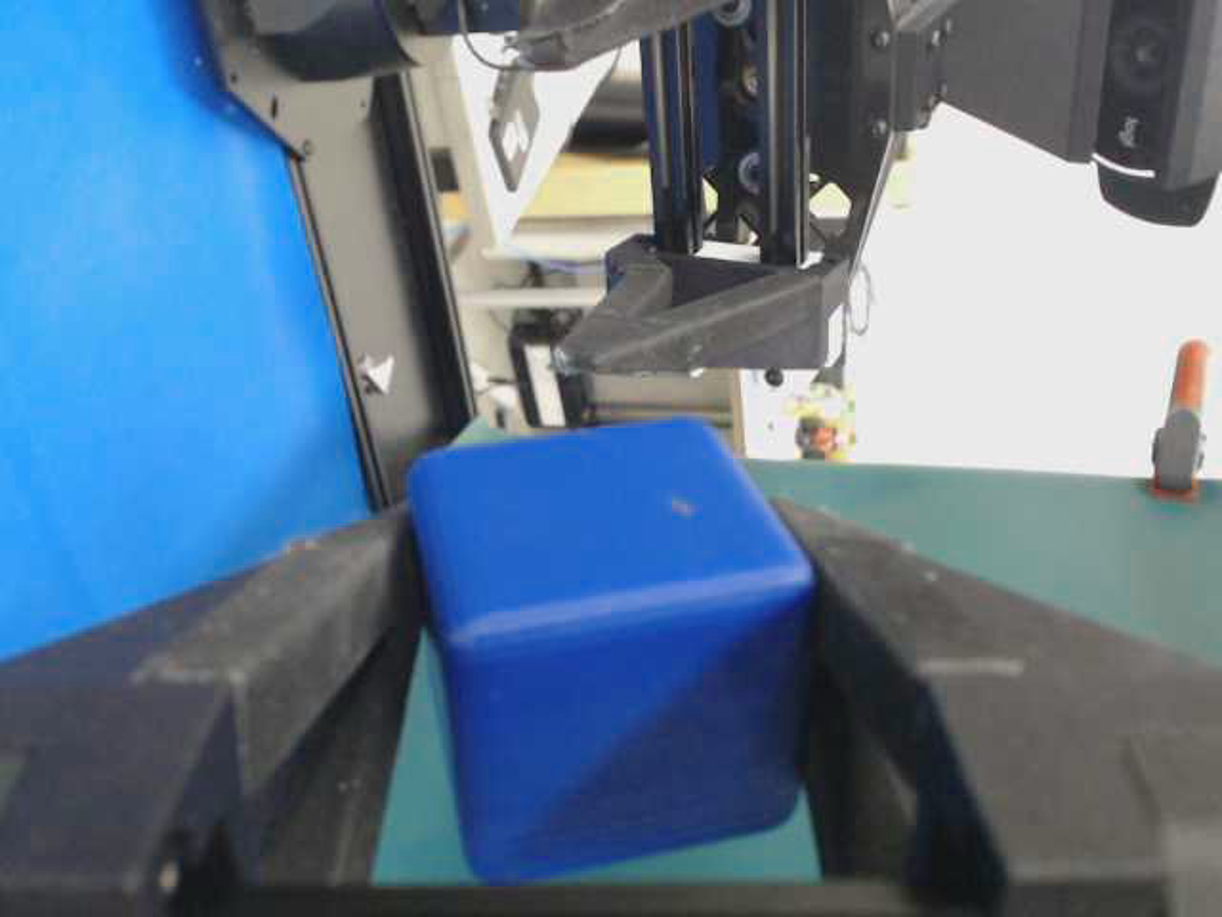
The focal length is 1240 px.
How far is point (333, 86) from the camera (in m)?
0.685
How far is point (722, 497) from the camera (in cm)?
13.8
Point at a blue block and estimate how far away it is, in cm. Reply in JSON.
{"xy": [621, 587], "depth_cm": 12.4}
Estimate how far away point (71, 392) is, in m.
0.539
